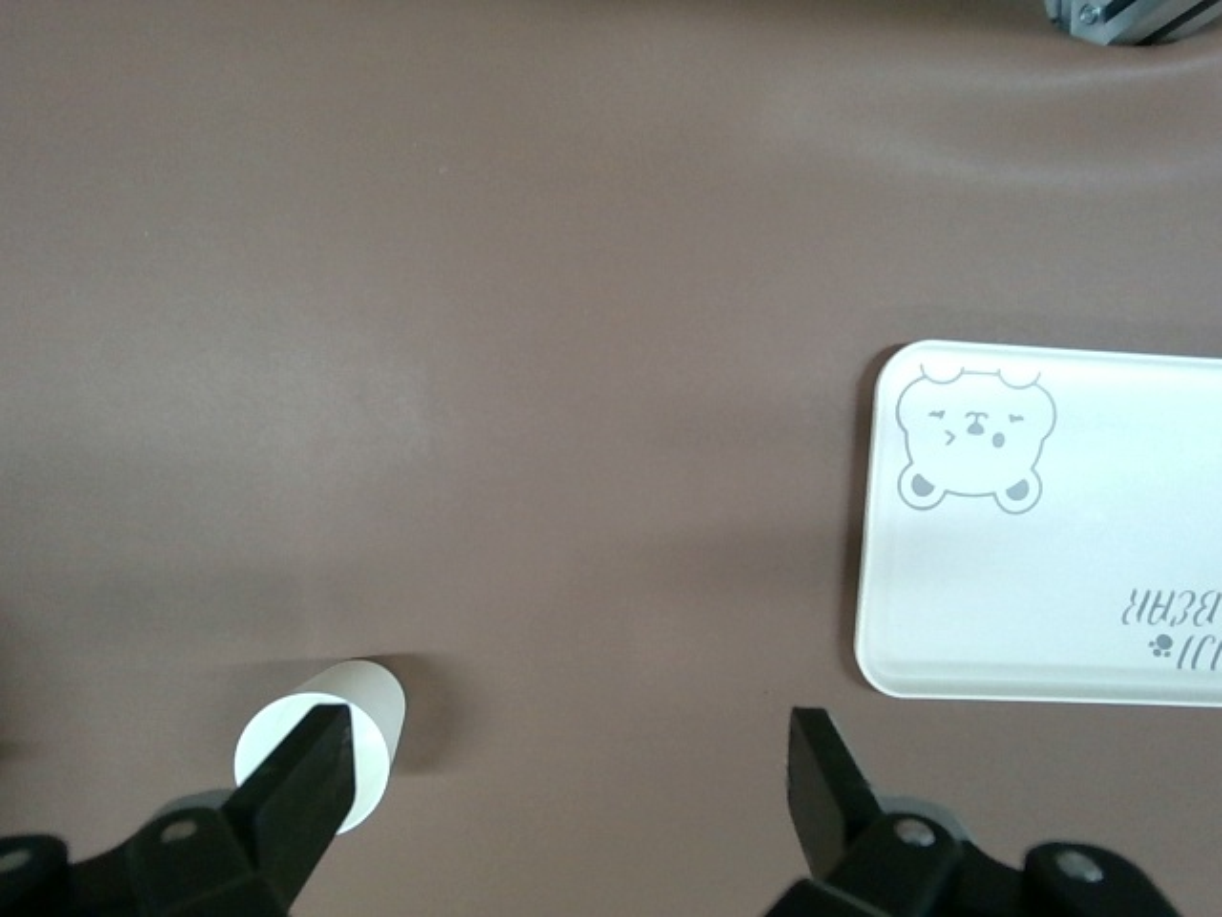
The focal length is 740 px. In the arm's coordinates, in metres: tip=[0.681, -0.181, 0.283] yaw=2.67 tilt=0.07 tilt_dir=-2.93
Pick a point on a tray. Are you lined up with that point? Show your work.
Tray: at (1041, 553)
Going straight down, the gripper lands at: (573, 550)
Error right in the image ≈ 0.296 m
Error up in the image ≈ -0.010 m
Image right, in the arm's axes = (cos(yaw), sin(yaw)) = (cos(2.67), sin(2.67)) = (-0.891, 0.454)
Image up, in the arm's axes = (-sin(yaw), cos(yaw)) = (-0.454, -0.891)
Move = error right · image right + error up · image up = 0.296 · (-0.891, 0.454) + (-0.010) · (-0.454, -0.891) = (-0.259, 0.143) m
New position = tip + move = (0.681, -0.181) + (-0.259, 0.143) = (0.422, -0.038) m
Length of the move = √((-0.259)² + 0.143²) = 0.296 m
Lined up (within 0.02 m)? 0.296 ≥ 0.02, so no
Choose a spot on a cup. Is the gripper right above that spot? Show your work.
Cup: at (358, 682)
Going straight down, the gripper lands at: (573, 550)
Error right in the image ≈ -0.120 m
Error up in the image ≈ -0.064 m
Image right, in the arm's axes = (cos(yaw), sin(yaw)) = (cos(2.67), sin(2.67)) = (-0.891, 0.454)
Image up, in the arm's axes = (-sin(yaw), cos(yaw)) = (-0.454, -0.891)
Move = error right · image right + error up · image up = -0.120 · (-0.891, 0.454) + (-0.064) · (-0.454, -0.891) = (0.136, 0.003) m
New position = tip + move = (0.681, -0.181) + (0.136, 0.003) = (0.817, -0.178) m
Length of the move = √(0.136² + 0.003²) = 0.136 m
Lined up (within 0.02 m)? 0.136 ≥ 0.02, so no
